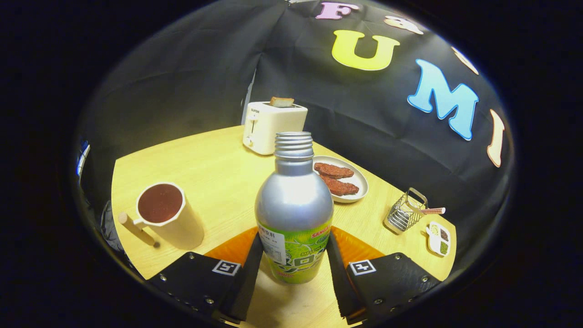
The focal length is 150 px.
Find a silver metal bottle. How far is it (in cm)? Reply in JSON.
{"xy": [294, 205], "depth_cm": 9.2}
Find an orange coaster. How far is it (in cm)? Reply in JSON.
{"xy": [232, 249], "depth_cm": 9.4}
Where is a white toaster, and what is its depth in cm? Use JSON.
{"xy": [268, 125], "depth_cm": 40.9}
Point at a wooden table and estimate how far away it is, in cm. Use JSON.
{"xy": [213, 159], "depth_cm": 41.3}
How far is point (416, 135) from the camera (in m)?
0.407
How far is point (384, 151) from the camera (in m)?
0.517
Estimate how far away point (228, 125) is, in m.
0.985
